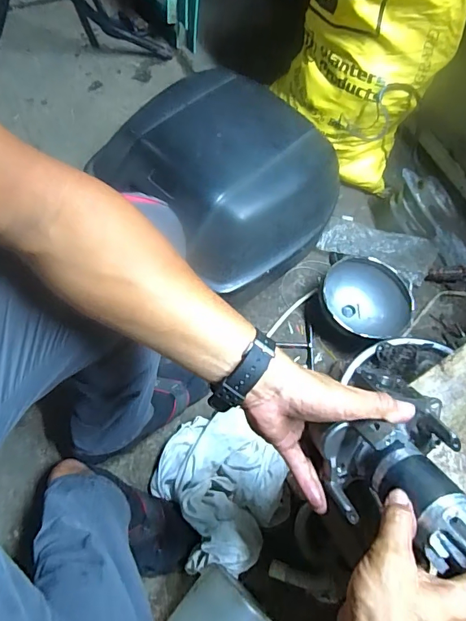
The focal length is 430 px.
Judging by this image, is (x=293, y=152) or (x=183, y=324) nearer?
(x=183, y=324)

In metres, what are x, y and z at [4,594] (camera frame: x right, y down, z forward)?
(-0.207, 0.253, 0.412)

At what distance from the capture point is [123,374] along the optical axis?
1.838ft

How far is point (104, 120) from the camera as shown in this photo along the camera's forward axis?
1.04 m

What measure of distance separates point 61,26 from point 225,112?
33.06 inches

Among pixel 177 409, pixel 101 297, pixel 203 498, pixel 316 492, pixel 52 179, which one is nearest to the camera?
pixel 52 179

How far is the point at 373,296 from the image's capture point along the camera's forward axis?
0.89 meters

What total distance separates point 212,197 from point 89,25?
2.961 ft

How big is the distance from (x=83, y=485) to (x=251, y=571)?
0.991ft

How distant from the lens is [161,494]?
749mm

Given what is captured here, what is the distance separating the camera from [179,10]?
1056 millimetres

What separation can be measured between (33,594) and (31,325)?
260 mm

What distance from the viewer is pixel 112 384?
0.57 meters

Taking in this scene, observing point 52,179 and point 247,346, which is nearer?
point 52,179

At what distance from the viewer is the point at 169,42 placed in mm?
1138

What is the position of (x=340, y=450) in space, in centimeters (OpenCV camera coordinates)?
(10.1, 12.8, 43.1)

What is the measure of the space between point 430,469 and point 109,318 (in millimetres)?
306

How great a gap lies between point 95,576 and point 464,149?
1.03 m

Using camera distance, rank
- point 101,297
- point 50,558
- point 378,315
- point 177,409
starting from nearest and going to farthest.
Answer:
1. point 101,297
2. point 50,558
3. point 177,409
4. point 378,315

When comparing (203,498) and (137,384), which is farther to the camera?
(203,498)

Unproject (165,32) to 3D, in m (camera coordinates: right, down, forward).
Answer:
(-0.188, -0.778, 1.128)

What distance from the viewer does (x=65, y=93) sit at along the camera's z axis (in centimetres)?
108.0

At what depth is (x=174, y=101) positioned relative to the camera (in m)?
0.69
